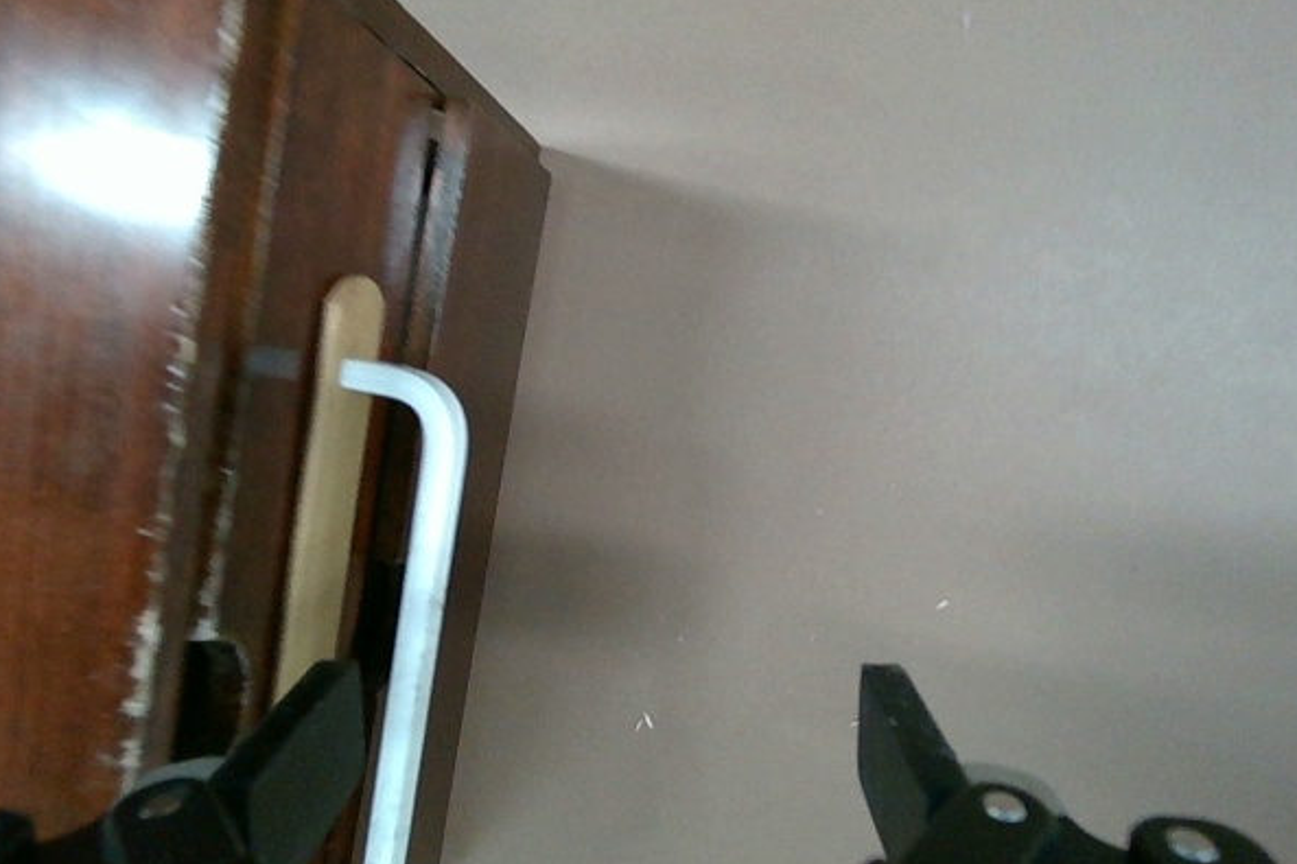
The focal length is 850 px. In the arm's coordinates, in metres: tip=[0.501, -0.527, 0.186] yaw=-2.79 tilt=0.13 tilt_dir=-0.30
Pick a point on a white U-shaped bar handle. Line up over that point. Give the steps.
White U-shaped bar handle: pixel (440, 412)
Spot straight below the gripper: (688, 528)
Error right in the image: about -0.050 m
Error up in the image: about 0.057 m
Image right, in the arm's axes = (cos(yaw), sin(yaw)) = (cos(-2.79), sin(-2.79)) = (-0.939, -0.344)
Image up, in the arm's axes = (-sin(yaw), cos(yaw)) = (0.344, -0.939)
Move = error right * image right + error up * image up = -0.050 * (-0.939, -0.344) + 0.057 * (0.344, -0.939) = (0.067, -0.036) m
Target = tip + move = (0.501, -0.527) + (0.067, -0.036) = (0.568, -0.563) m
Length of the move = sqrt(0.067^2 + (-0.036)^2) = 0.076 m
Lined up before moving (within 0.02 m)? 0.076 >= 0.02, so no
